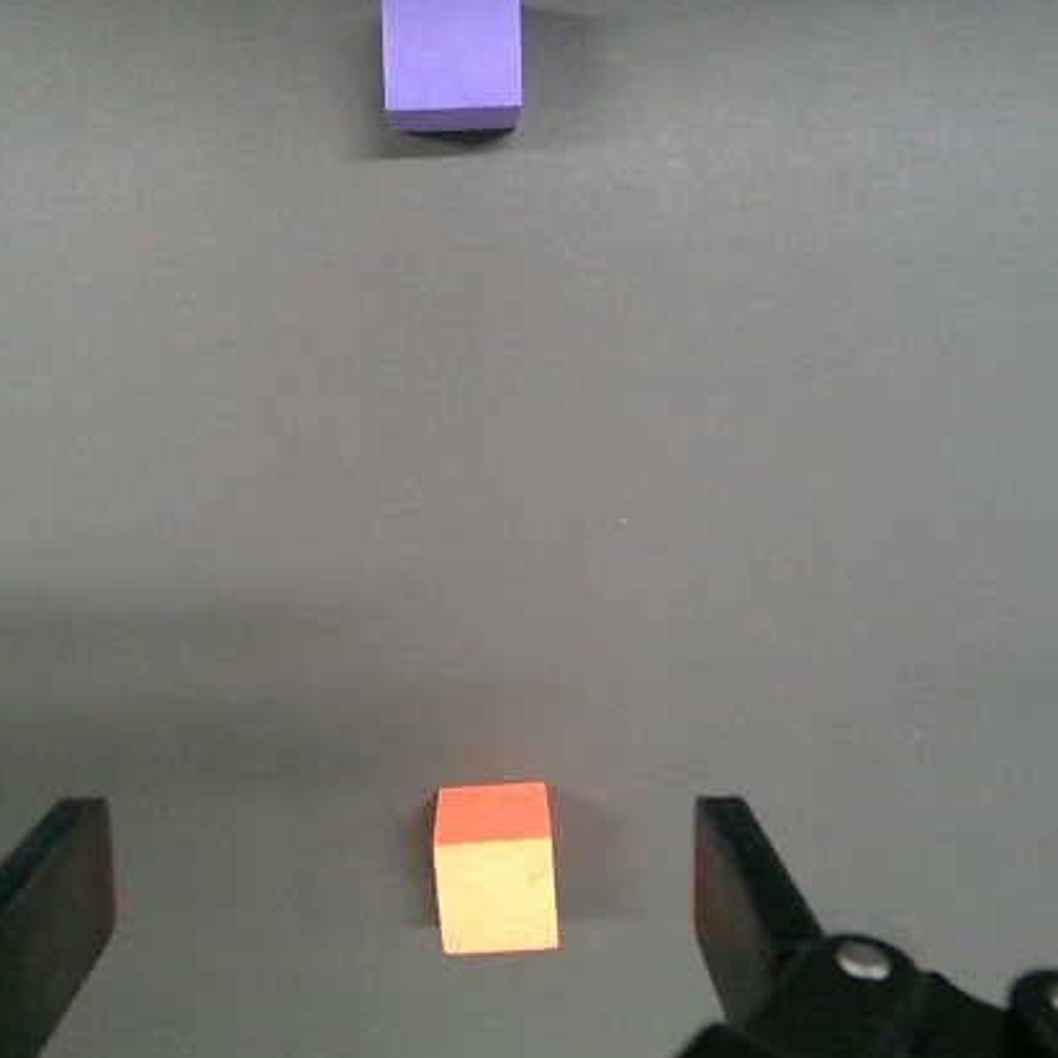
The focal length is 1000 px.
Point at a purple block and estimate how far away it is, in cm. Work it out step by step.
Pixel: (450, 16)
Edges: (383, 48), (520, 48)
Apparent size = 520 - 383 = 137 px
True size ≈ 6.1 cm
Distance = focal length × true size / apparent size = 1000 × 6.1 / 137 = 44.5 cm
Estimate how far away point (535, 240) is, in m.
0.50
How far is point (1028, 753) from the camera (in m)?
0.54
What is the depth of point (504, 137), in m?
0.50
